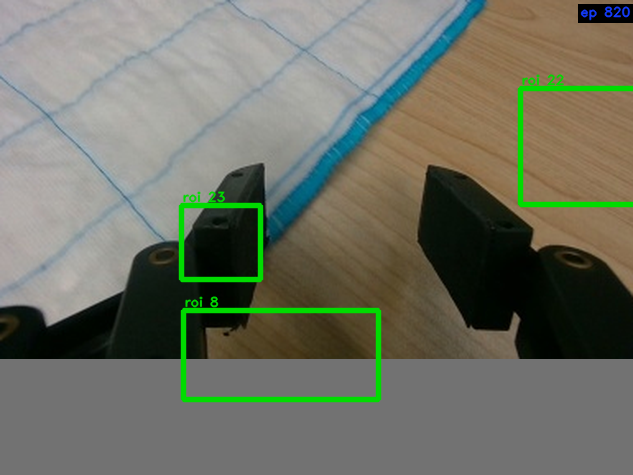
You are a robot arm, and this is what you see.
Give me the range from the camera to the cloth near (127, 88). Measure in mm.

136 millimeters

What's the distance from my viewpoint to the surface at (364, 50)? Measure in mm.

159 millimeters

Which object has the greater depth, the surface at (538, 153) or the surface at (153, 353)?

the surface at (538, 153)

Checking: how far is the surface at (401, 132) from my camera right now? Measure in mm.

141 millimeters

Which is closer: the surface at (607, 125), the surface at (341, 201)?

the surface at (341, 201)

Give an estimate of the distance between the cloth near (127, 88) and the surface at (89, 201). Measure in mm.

48 millimeters

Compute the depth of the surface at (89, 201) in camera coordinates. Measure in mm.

114 millimeters

